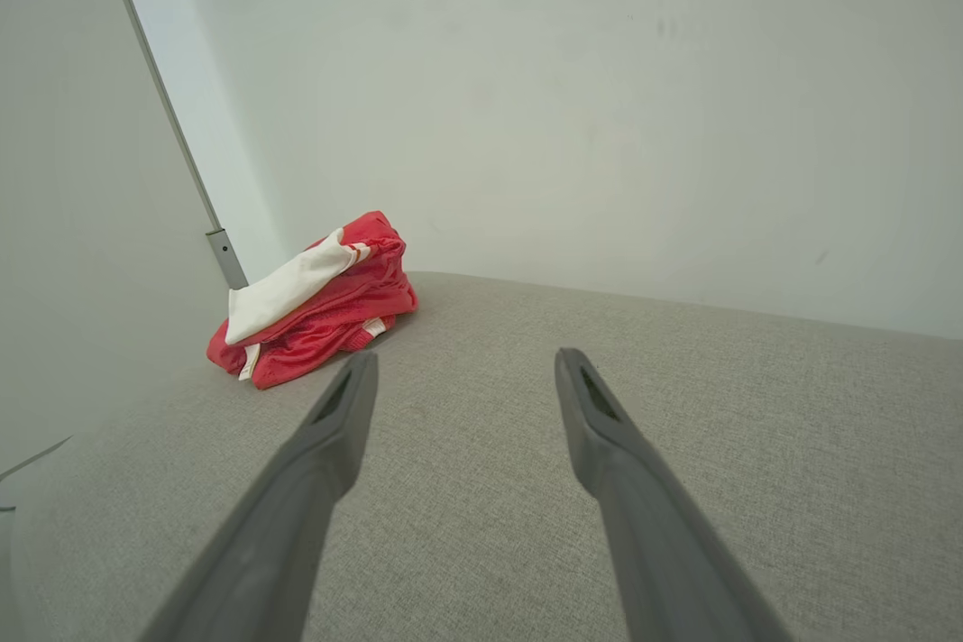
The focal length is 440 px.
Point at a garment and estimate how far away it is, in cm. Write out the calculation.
Pixel: (314, 300)
Edges: (218, 365), (402, 258)
Size in the image = sqrt((402 - 218)^2 + (365 - 258)^2) = 213 px
True size ≈ 20.2 cm
Distance = focal length * true size / size in the image = 440 * 20.2 / 213 = 41.7 cm
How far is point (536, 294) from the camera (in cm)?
46.1
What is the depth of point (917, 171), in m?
0.401
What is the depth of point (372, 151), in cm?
83.2
